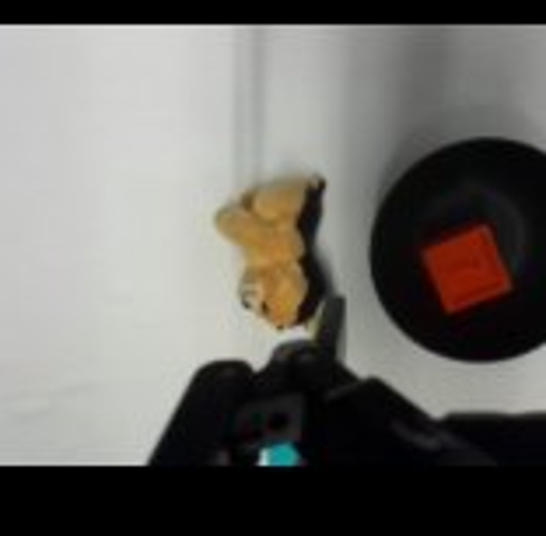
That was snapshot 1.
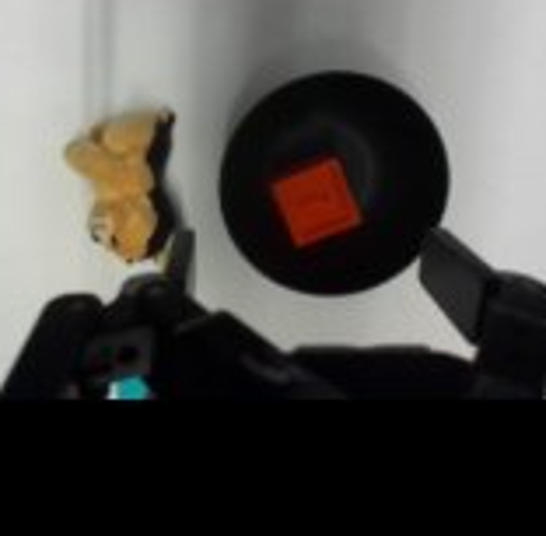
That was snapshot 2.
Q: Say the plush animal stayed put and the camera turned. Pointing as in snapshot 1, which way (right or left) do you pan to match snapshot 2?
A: right
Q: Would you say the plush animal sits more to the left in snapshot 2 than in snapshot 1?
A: yes
